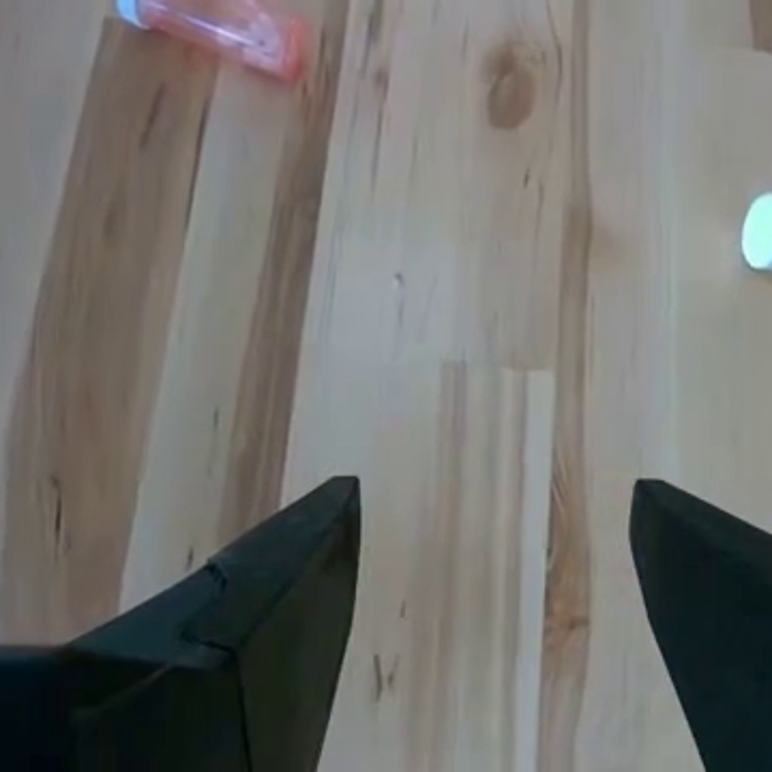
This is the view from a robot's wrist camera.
Which half of the photo could be discarded by mistake without losing the pink-orange bottle located at (258, 35), left or right?
right
From the camera's own point of view, is the pink-orange bottle located at (258, 35) toward its right or left?
left
